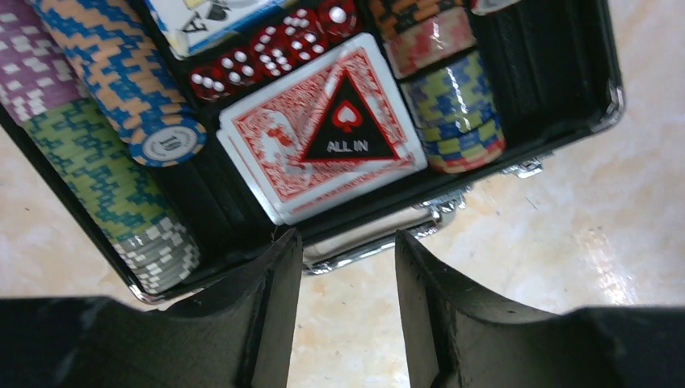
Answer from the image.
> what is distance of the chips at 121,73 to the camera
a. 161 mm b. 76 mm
a.
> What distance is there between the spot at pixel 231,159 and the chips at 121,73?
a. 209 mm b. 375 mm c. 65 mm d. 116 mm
c.
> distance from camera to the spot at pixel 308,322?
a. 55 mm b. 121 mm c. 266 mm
c.
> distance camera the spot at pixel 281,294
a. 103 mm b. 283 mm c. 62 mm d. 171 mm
a.
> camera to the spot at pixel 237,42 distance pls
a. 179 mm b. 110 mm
a.
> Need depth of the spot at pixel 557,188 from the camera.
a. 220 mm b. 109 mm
a.
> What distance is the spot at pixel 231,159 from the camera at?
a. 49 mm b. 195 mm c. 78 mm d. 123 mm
b.
